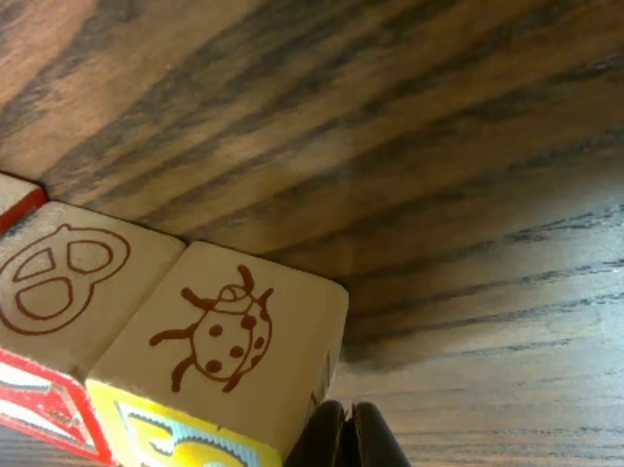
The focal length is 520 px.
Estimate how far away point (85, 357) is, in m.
0.074
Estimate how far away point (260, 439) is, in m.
0.068
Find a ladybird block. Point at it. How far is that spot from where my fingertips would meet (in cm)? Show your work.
Where the fingertips would meet: at (343, 429), depth ≈ 9.5 cm
Ladybird block: at (208, 379), depth ≈ 7.3 cm
Forward = object depth - fingertip depth = 7.3 - 9.5 = -2.2 cm
Right of the fingertips ≈ -1.9 cm
Down from the fingertips ≈ -1.5 cm
Distance = sqrt(forward^2 + right^2 + down^2) = sqrt((-2.2)^2 + (-1.9)^2 + (-1.5)^2) = 3.3 cm
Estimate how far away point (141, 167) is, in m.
0.085
